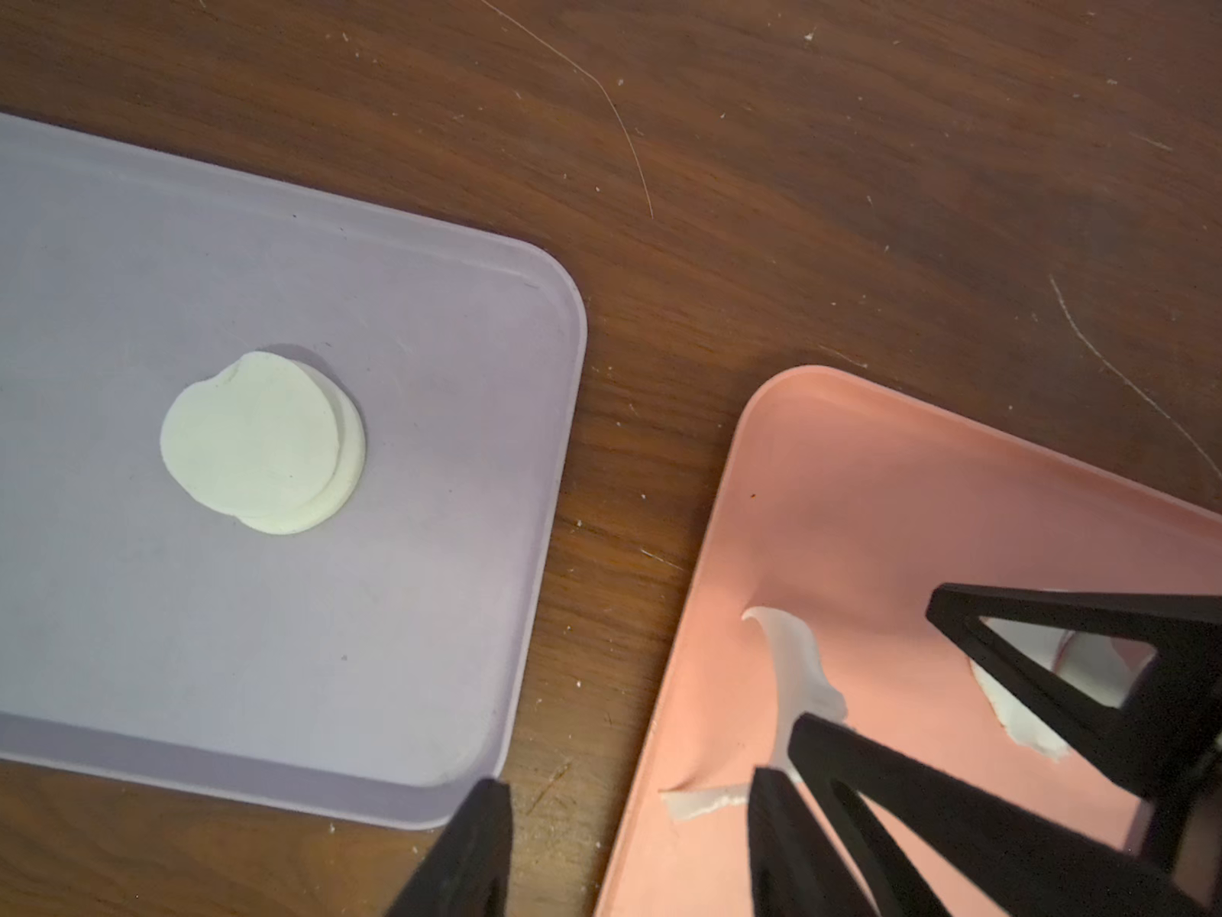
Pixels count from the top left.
[INFO] Euclidean distance the tray @ (96, 632) to the dough @ (249, 431): 9.5 centimeters.
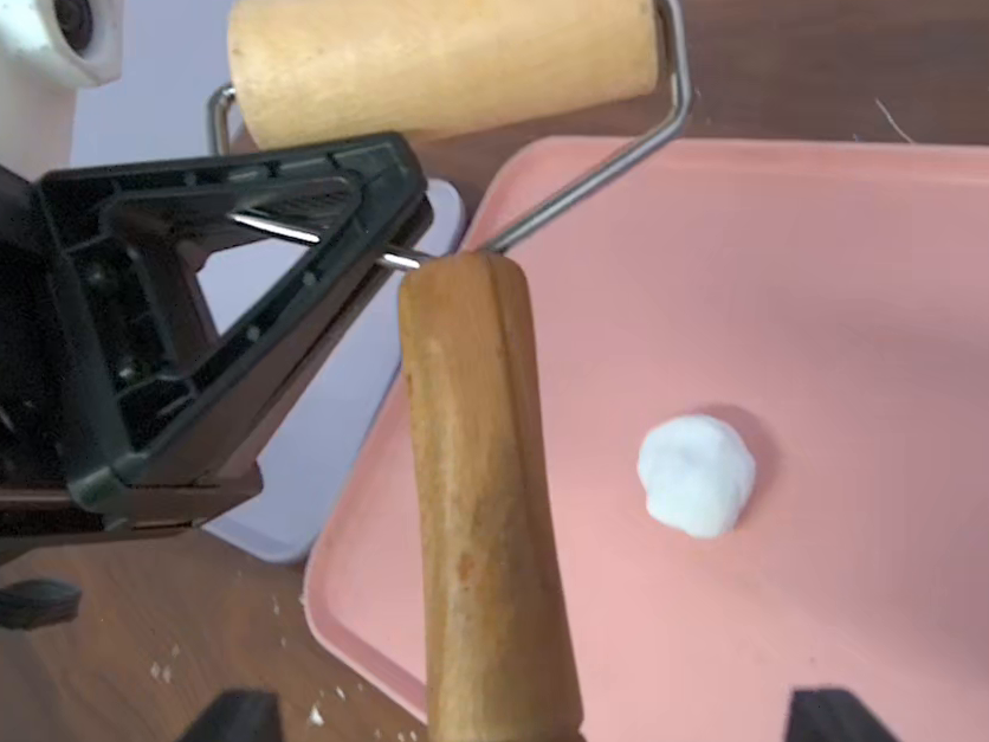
[INFO] Euclidean distance the white dough @ (698, 470) to the roller @ (493, 31): 19.6 centimeters.
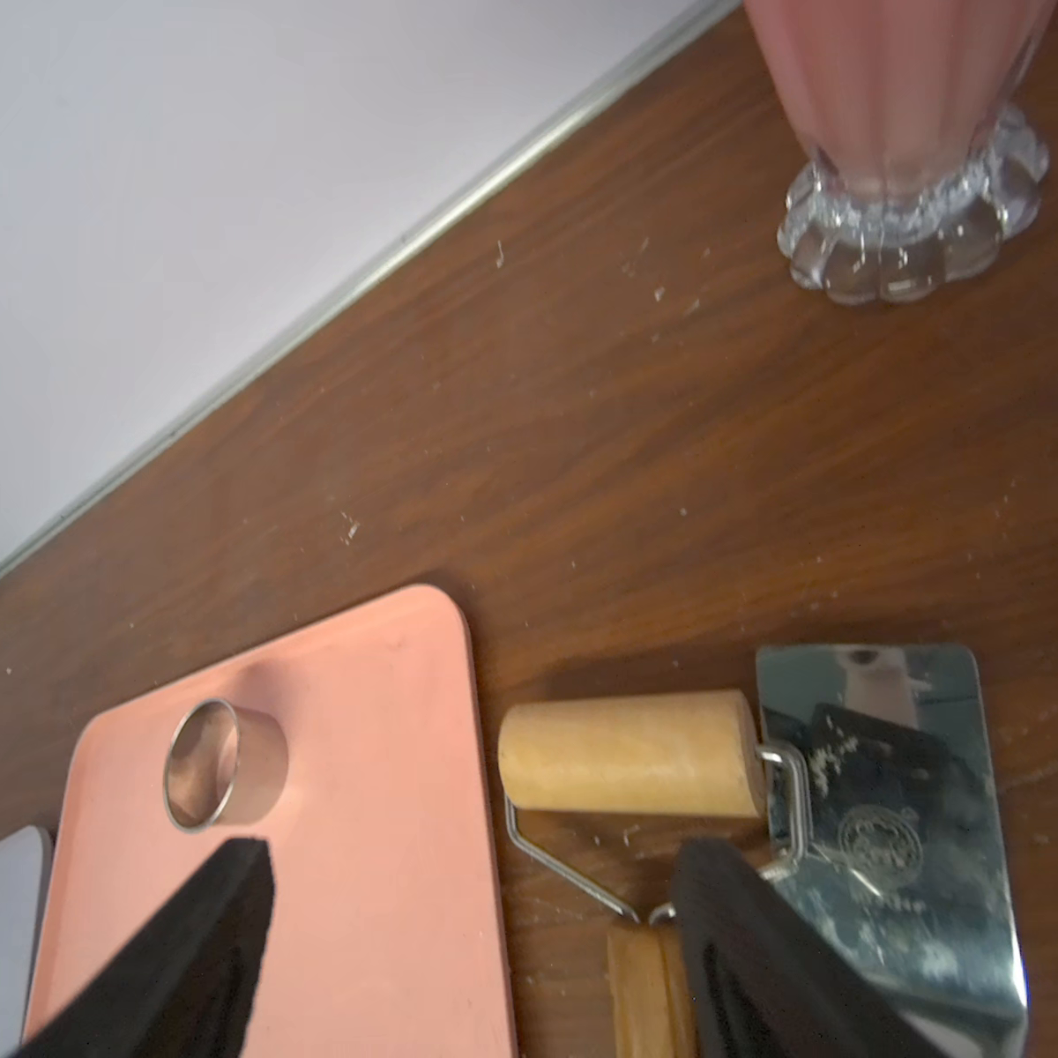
[INFO] Euclidean distance the pink tray @ (384, 957) to the tan wooden roller @ (655, 755): 17.0 centimeters.
